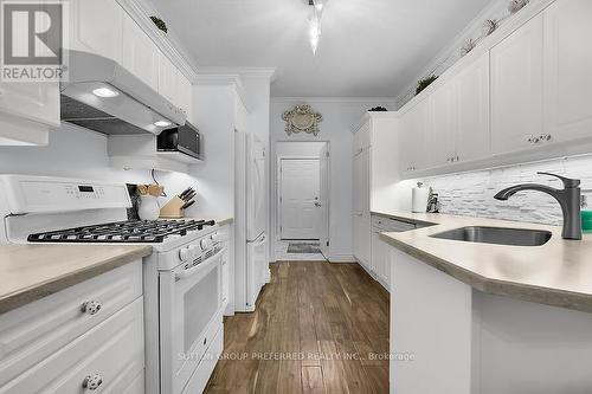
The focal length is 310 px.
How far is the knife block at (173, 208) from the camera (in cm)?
268.0
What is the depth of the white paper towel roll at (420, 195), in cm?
349.4
